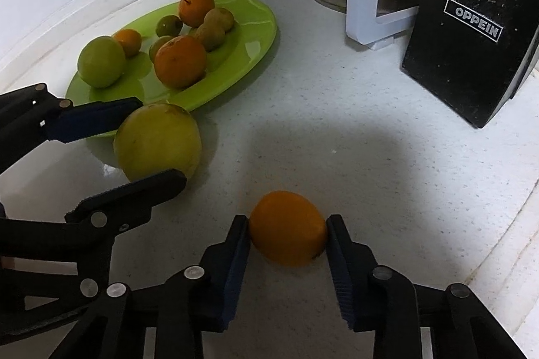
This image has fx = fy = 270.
Operator: Is the small orange seen at 287,226 supposed to come closer to the camera or go farther from the camera to get to the lime-green plate seen at 251,38?
Robot: farther
Operator: To put the large yellow fruit seen at 159,138 where the lime-green plate seen at 251,38 is, should it go right or left in the photo?
Robot: right
Operator: What horizontal direction, left or right, takes the large yellow fruit seen at 159,138 to the small orange seen at 287,226 in this picture?
Robot: right
Operator: Tell me whether the lime-green plate seen at 251,38 needs to go down or up in the image to reach the large yellow fruit seen at 159,138.
Robot: down
Operator: Within the camera frame, is the large yellow fruit seen at 159,138 situated up or down from the small orange seen at 287,226?
Robot: up
